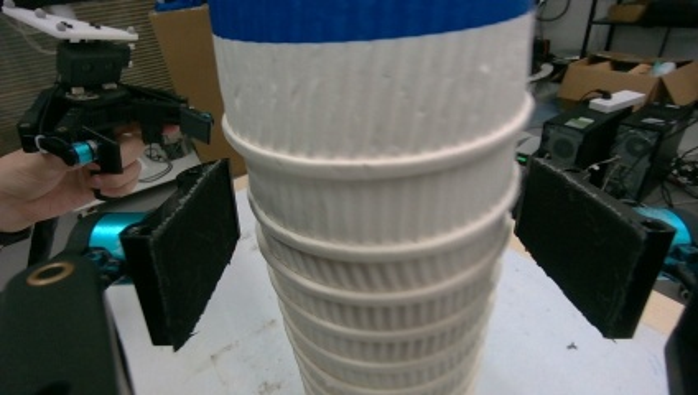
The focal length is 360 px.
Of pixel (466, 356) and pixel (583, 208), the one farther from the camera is pixel (466, 356).
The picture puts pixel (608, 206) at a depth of 7 centimeters.
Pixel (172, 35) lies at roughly 167 centimeters from the camera.
